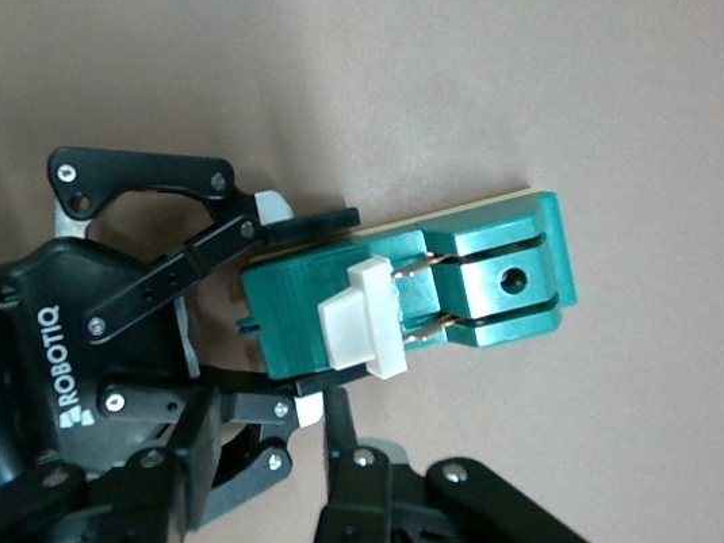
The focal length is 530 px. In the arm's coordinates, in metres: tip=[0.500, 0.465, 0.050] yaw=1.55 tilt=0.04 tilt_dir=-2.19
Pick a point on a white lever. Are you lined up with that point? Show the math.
White lever: pixel (359, 320)
Where the gripper would land: (272, 396)
Offset right in the image ~ 0.029 m
Offset up in the image ~ 0.032 m
Image right, in the arm's axes = (cos(yaw), sin(yaw)) = (cos(1.55), sin(1.55)) = (0.021, 1.000)
Image up, in the arm's axes = (-sin(yaw), cos(yaw)) = (-1.000, 0.021)
Move = offset right * image right + offset up * image up = 0.029 * (0.021, 1.000) + 0.032 * (-1.000, 0.021) = (-0.031, 0.030) m
New position = tip + move = (0.500, 0.465) + (-0.031, 0.030) = (0.469, 0.495) m
Distance to move = sqrt((-0.031)**2 + 0.030**2) = 0.043 m
Lined up (within 0.02 m)? 0.043 >= 0.02, so no
